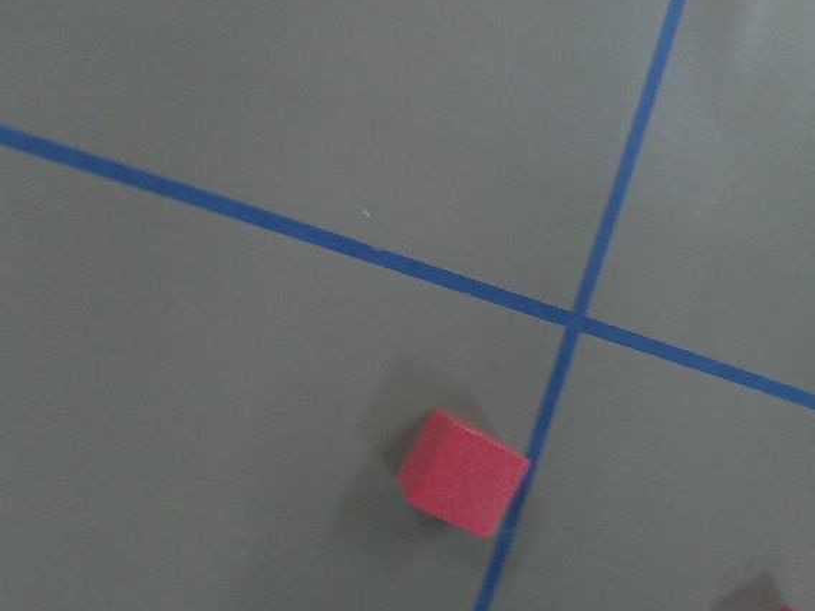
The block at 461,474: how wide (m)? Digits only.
0.065
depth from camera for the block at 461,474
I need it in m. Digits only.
0.353
